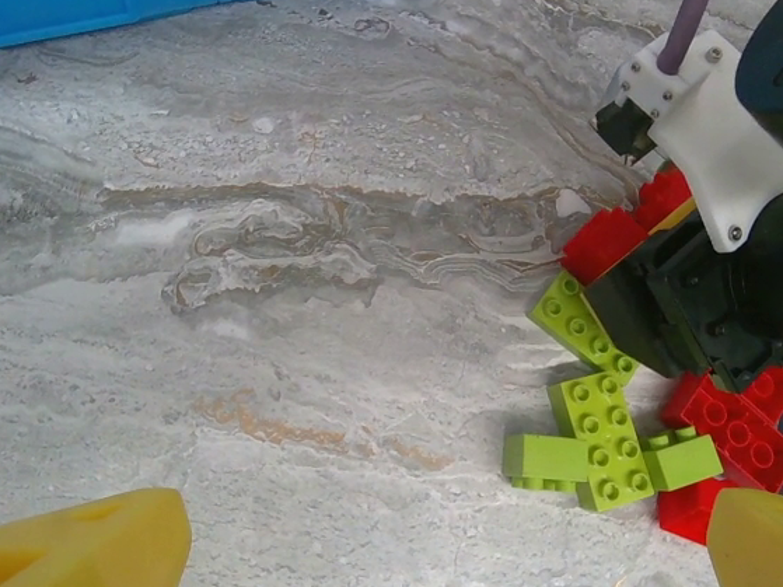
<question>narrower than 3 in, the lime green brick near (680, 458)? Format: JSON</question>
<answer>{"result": true}</answer>
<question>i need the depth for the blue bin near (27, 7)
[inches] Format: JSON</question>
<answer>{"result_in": 9.9}</answer>
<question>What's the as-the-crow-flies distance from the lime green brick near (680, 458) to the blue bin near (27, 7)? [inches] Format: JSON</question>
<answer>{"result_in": 14.6}</answer>
